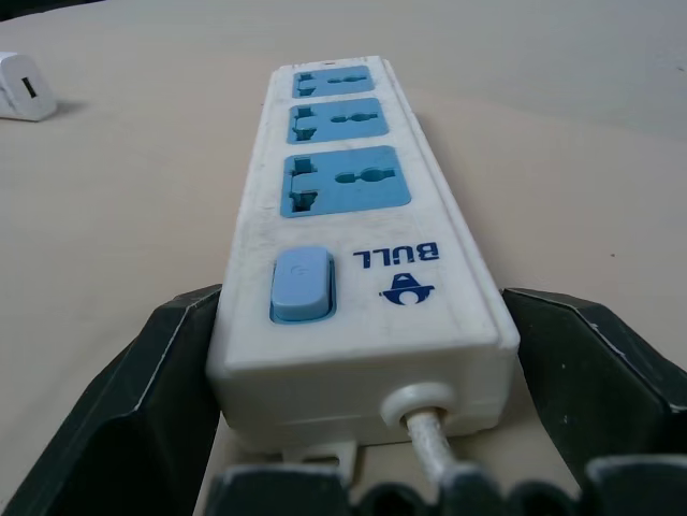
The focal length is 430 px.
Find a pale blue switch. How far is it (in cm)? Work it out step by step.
Location: (302, 285)
Edges: (273, 283), (330, 283)
Span in pixels = 330 - 273 = 57 px
Actual span ~ 1.1 cm
Distance = focal length * actual span / span in pixels = 430 * 1.1 / 57 = 8.3 cm
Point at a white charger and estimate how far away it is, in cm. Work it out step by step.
Location: (27, 99)
Edges: (28, 57), (28, 119)
Span in pixels = 119 - 57 = 62 px
Actual span ~ 3.8 cm
Distance = focal length * actual span / span in pixels = 430 * 3.8 / 62 = 26.4 cm
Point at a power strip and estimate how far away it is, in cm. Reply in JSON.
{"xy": [363, 316], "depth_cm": 7.9}
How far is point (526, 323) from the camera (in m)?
0.089
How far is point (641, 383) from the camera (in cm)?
5.9
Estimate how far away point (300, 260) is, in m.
0.087
